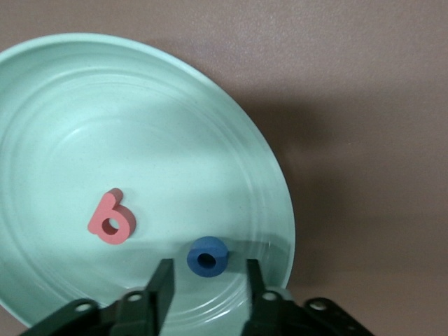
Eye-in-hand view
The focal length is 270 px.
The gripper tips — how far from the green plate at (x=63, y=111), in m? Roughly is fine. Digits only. 0.12
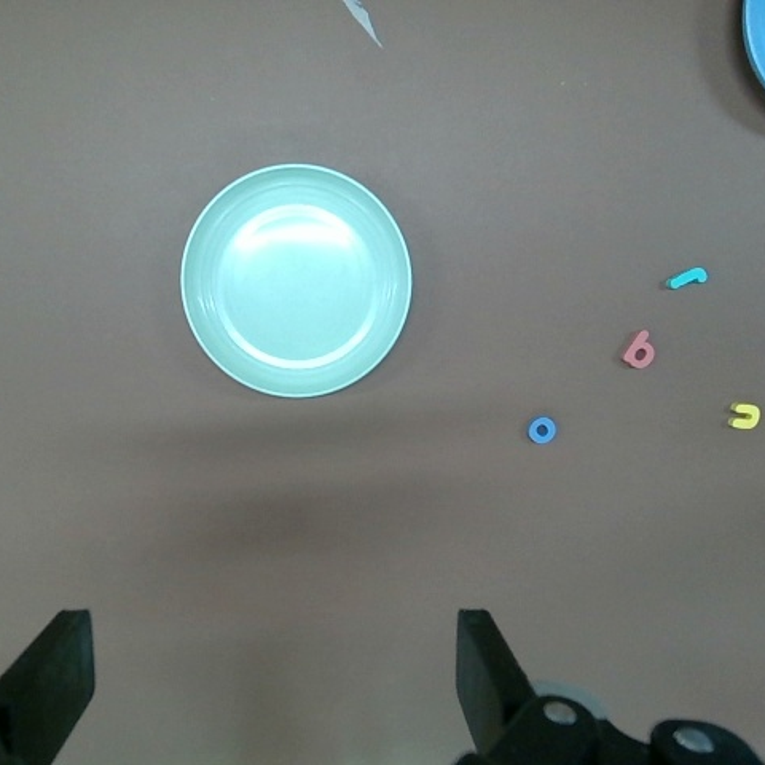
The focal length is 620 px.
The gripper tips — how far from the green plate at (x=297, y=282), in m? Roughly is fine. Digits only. 0.41
